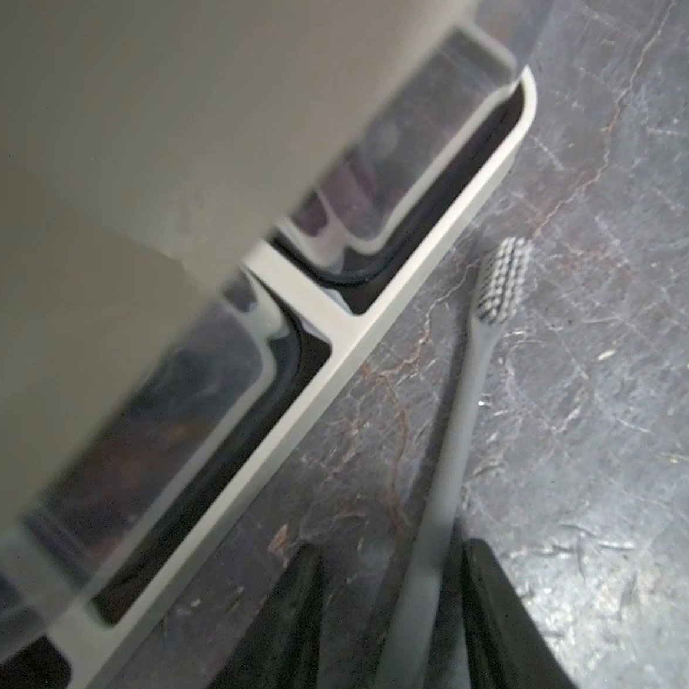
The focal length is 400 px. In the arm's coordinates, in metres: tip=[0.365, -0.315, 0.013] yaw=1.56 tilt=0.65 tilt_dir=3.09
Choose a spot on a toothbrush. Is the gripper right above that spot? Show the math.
Toothbrush: at (398, 678)
Going straight down, the gripper lands at: (390, 562)
Gap right in the image ≈ 0.001 m
Gap up in the image ≈ -0.023 m
Image right, in the arm's axes = (cos(yaw), sin(yaw)) = (cos(1.56), sin(1.56)) = (0.011, 1.000)
Image up, in the arm's axes = (-sin(yaw), cos(yaw)) = (-1.000, 0.011)
Move = gap right × image right + gap up × image up = 0.001 × (0.011, 1.000) + (-0.023) × (-1.000, 0.011) = (0.023, 0.001) m
Target = tip + move = (0.365, -0.315) + (0.023, 0.001) = (0.388, -0.314) m
Distance to move = √(0.023² + 0.001²) = 0.023 m
Lined up (within 0.02 m)? 0.023 ≥ 0.02, so no
